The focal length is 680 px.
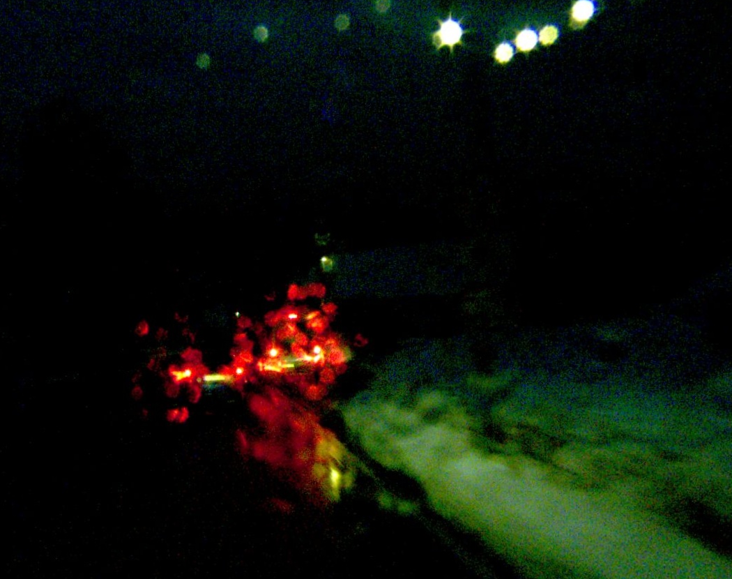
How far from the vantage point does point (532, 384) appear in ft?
46.5

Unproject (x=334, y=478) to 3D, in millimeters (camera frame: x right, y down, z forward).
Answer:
(-381, 2119, 7687)

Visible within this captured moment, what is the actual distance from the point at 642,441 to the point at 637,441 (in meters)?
0.13

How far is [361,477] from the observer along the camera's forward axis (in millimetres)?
7451

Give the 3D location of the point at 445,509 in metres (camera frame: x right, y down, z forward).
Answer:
(0.68, 1.94, 6.22)

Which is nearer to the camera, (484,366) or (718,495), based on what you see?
(718,495)

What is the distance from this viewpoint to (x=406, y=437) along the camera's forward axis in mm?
9191

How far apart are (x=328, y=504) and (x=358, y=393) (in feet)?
37.2

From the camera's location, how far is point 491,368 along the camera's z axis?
17.8m

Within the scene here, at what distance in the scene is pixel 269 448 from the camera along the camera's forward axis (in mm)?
10006

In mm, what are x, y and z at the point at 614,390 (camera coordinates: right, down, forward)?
(3924, 1665, 12139)

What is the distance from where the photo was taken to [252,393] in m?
16.1

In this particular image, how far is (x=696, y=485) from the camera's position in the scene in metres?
5.48

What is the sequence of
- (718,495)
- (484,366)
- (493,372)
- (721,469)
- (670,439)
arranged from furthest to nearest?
(484,366), (493,372), (670,439), (721,469), (718,495)

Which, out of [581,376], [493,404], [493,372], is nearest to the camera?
[493,404]

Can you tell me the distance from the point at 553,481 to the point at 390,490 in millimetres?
1616

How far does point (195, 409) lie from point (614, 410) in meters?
9.32

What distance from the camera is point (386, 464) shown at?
26.5 ft

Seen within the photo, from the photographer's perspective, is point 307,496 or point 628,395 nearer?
point 307,496

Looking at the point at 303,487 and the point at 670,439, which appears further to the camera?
the point at 670,439

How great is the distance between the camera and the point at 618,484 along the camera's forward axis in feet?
19.8

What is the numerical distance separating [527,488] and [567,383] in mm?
7871

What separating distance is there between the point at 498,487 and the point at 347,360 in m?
32.7
